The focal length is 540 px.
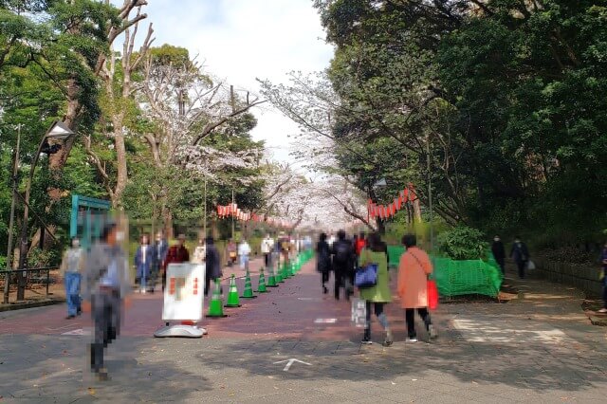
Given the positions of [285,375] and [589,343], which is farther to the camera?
[589,343]

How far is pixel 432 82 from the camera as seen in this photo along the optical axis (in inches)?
806

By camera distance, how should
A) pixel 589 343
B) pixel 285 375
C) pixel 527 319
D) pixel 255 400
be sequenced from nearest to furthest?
pixel 255 400 < pixel 285 375 < pixel 589 343 < pixel 527 319

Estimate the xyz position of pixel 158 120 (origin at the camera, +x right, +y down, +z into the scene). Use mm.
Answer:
(-8668, -4860, 32219)

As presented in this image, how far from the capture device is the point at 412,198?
992 inches

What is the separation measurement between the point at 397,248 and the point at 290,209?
128ft

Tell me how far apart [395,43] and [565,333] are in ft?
51.1

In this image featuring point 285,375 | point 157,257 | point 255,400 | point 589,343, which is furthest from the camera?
point 157,257

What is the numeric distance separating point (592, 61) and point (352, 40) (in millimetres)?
13594

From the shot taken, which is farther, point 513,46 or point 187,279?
point 513,46

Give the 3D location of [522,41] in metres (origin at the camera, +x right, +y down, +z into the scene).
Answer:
(5.58, -4.10, 13.71)

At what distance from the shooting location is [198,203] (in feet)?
126

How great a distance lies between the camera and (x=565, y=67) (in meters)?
13.1

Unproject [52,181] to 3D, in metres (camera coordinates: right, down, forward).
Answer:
(-8.38, -0.68, 17.95)

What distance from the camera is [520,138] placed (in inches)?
519

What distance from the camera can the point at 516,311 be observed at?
37.8 ft

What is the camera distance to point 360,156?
898 inches

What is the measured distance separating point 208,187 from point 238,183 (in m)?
5.27

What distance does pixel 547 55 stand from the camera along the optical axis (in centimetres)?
1370

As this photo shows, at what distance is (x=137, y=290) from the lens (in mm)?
6508

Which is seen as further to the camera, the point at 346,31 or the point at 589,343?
the point at 346,31

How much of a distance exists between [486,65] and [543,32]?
1.77 m

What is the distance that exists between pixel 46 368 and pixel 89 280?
6.17 feet
